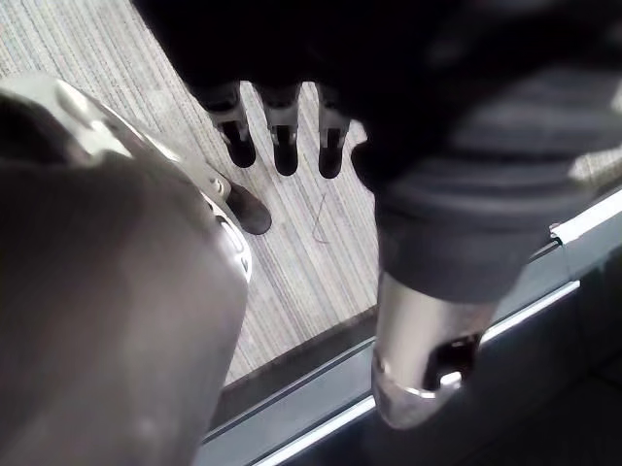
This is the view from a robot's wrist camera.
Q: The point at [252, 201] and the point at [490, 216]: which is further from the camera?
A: point at [252, 201]
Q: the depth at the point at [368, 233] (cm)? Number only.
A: 61.3
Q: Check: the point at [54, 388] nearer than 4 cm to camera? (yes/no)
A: no
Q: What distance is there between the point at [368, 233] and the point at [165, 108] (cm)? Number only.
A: 43.6
